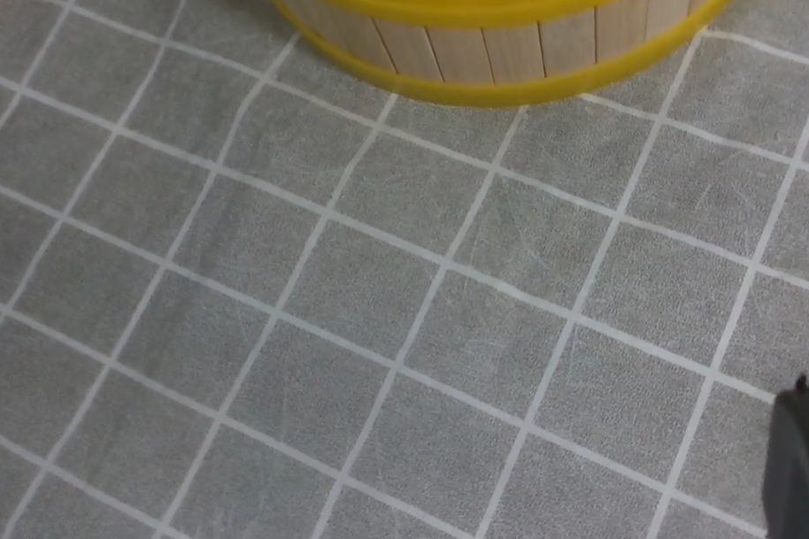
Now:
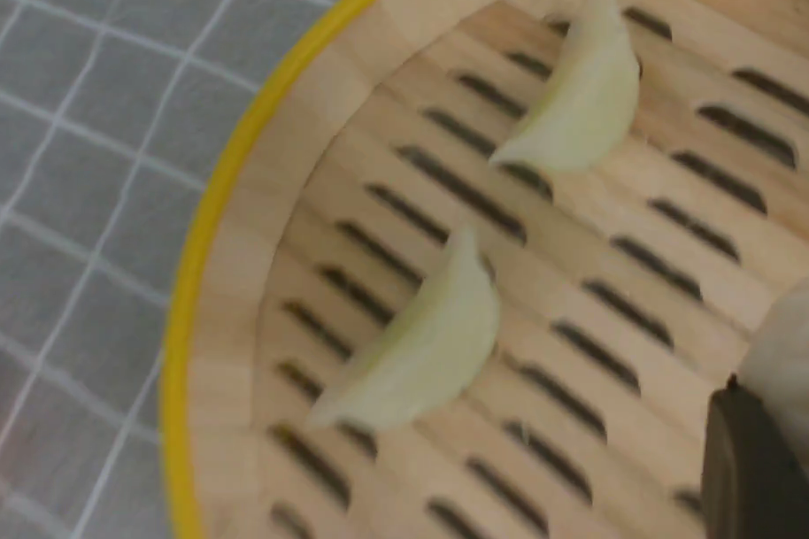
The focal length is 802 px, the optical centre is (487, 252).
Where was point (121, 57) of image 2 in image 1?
out of view
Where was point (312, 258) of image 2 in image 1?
out of view
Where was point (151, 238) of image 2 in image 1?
out of view
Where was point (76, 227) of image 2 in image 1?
out of view
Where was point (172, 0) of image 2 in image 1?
out of view
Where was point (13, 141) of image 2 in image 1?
out of view
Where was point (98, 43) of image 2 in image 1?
out of view
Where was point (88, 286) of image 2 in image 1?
out of view
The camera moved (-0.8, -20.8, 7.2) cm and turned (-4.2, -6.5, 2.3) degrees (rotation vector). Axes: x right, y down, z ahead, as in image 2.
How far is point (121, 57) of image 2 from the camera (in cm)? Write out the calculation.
In image 1: out of view, so can't triangulate
Depth by eye ≈ 30.8 cm
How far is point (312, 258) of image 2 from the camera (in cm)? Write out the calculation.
In image 1: out of view, so can't triangulate
Depth by eye ≈ 26.3 cm
